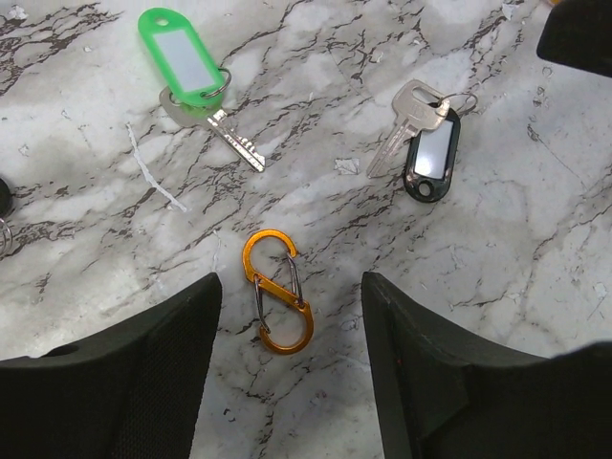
| the surface at (36, 91) compared to the surface at (151, 429), nearer | The surface at (151, 429) |
| depth to the surface at (243, 347) | 15.2 centimeters |
| depth margin the surface at (473, 279) over the surface at (144, 259) | 2.4 centimeters |
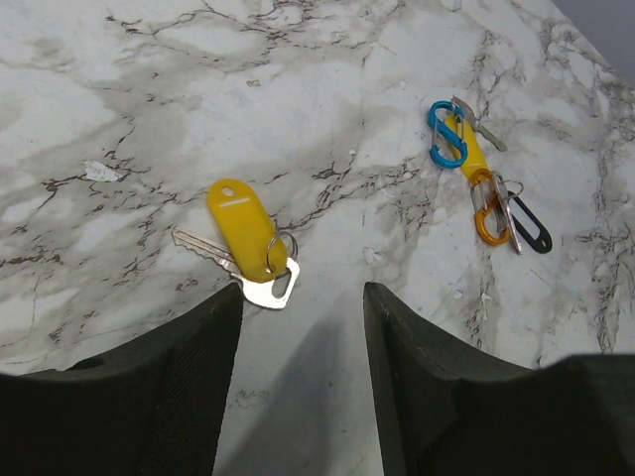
| the surface at (264, 438) compared to the surface at (194, 203), nearer | The surface at (264, 438) |
| depth to the surface at (235, 424) | 13.5 centimeters |
| depth margin the surface at (235, 67) over the surface at (79, 150) | 5.0 centimeters |
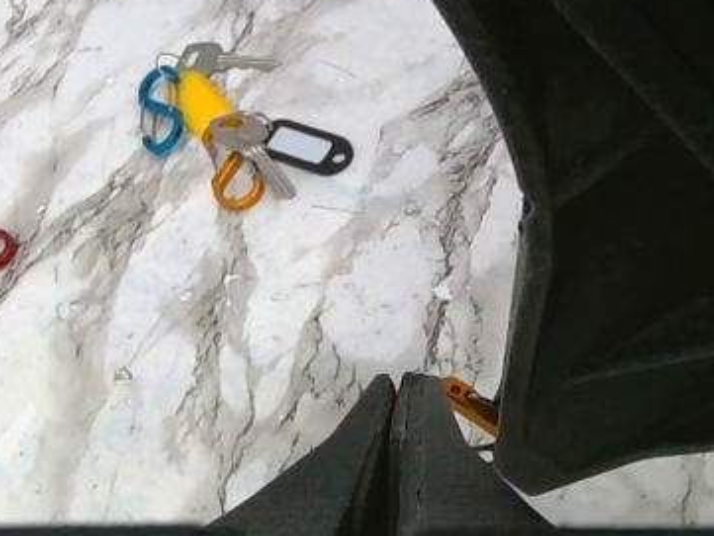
| the surface at (612, 305) compared to the surface at (252, 236), nearer | The surface at (612, 305) |
| depth to the surface at (449, 279) | 31.4 centimeters |
